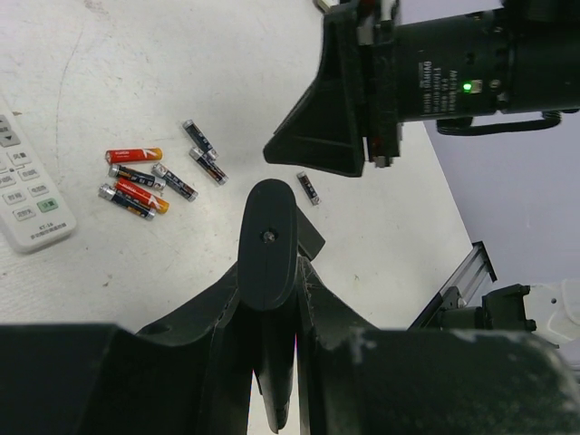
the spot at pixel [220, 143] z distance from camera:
356 mm
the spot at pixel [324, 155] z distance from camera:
250 mm
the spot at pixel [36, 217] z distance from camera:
217 mm
